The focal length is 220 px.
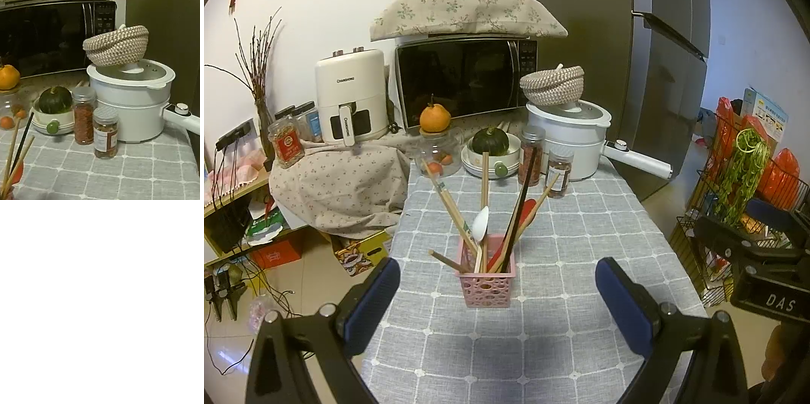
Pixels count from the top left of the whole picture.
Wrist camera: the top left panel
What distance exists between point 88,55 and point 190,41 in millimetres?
328

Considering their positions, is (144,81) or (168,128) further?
(168,128)

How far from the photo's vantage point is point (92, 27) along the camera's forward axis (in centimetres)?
71.6

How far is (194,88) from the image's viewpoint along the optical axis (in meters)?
0.669

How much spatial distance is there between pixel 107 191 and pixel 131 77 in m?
0.279

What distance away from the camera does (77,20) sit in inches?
27.30

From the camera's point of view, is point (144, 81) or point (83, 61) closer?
point (144, 81)

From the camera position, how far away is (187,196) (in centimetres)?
41.2

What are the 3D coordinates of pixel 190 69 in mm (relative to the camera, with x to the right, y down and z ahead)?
(288, -108, 680)

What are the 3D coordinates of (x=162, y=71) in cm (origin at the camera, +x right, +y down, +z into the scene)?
(16.6, -8.0, 58.5)

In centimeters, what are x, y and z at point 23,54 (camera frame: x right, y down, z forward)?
(-24.4, -15.4, 68.2)

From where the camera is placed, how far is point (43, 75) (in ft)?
2.412

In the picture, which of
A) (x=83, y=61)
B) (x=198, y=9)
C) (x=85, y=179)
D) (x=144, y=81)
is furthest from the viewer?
(x=83, y=61)

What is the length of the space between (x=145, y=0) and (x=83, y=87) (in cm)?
56.0

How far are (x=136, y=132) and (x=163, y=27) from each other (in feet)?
1.459

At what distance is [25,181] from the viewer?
458mm

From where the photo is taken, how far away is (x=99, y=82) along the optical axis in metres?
0.536

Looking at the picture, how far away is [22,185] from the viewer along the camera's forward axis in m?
0.446

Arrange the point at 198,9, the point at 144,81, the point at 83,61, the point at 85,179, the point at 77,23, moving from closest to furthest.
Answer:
1. the point at 85,179
2. the point at 144,81
3. the point at 198,9
4. the point at 77,23
5. the point at 83,61

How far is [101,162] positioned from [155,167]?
13.0 centimetres

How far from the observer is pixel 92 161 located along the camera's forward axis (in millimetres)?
523

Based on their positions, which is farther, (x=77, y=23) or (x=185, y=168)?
(x=77, y=23)

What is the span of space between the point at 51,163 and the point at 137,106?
0.248 meters
